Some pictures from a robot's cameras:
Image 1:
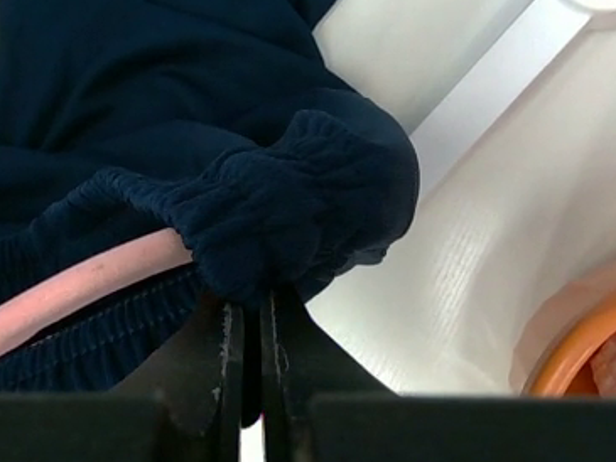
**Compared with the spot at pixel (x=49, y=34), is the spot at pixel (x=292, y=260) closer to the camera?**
Yes.

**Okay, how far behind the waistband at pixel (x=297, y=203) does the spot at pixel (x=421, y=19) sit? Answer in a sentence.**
The depth of the spot at pixel (x=421, y=19) exceeds that of the waistband at pixel (x=297, y=203) by 24.1 centimetres.

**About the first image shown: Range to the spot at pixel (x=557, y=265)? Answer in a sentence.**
From the lens, the spot at pixel (x=557, y=265) is about 36.9 centimetres away.

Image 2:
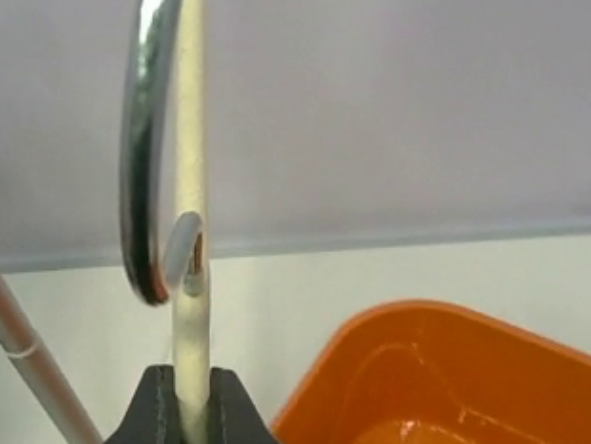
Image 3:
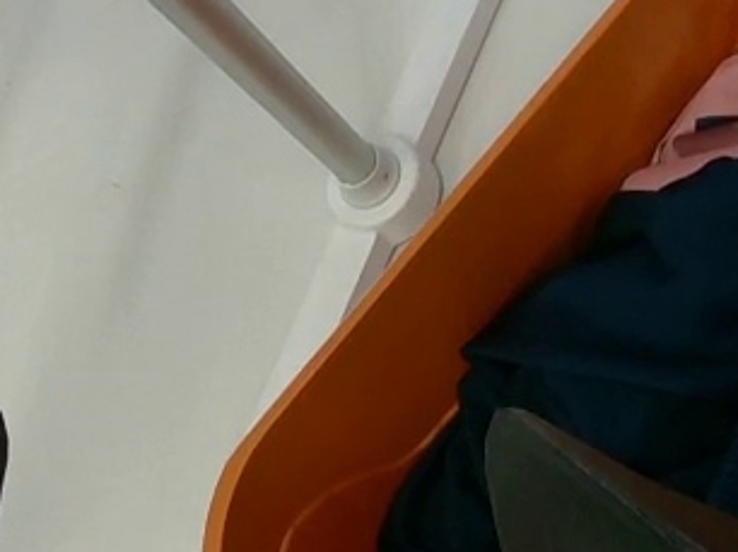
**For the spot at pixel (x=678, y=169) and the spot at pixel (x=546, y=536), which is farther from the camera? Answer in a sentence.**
For the spot at pixel (x=678, y=169) versus the spot at pixel (x=546, y=536), the deeper object is the spot at pixel (x=678, y=169).

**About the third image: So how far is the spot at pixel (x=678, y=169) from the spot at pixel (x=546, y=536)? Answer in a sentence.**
The direct distance between the spot at pixel (x=678, y=169) and the spot at pixel (x=546, y=536) works out to 24.2 centimetres.

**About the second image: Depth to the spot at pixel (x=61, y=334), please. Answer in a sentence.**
From the lens, the spot at pixel (x=61, y=334) is about 75.7 centimetres away.

